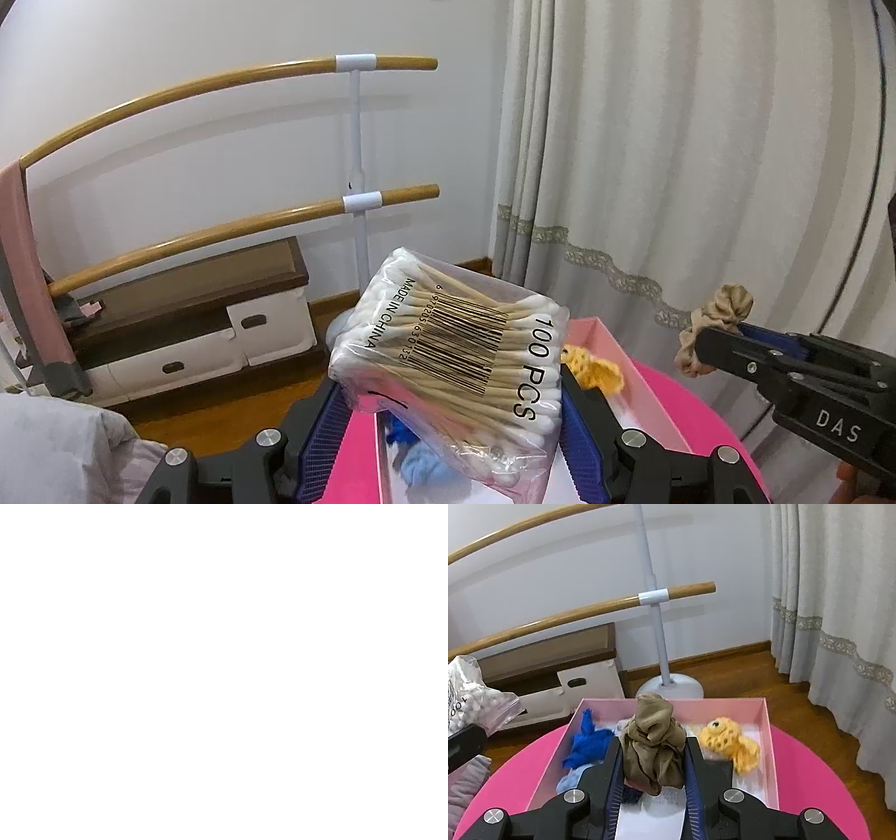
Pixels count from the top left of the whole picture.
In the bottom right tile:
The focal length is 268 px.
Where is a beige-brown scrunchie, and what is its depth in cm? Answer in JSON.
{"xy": [653, 750], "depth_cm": 10.8}
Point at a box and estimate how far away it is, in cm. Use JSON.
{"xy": [767, 747], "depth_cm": 32.9}
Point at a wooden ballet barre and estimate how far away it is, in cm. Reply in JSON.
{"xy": [655, 594], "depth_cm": 115.9}
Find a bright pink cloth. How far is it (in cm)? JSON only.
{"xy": [819, 790], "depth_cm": 28.2}
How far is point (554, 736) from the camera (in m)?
0.45
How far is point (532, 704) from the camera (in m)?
1.41
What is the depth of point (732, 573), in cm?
153.2
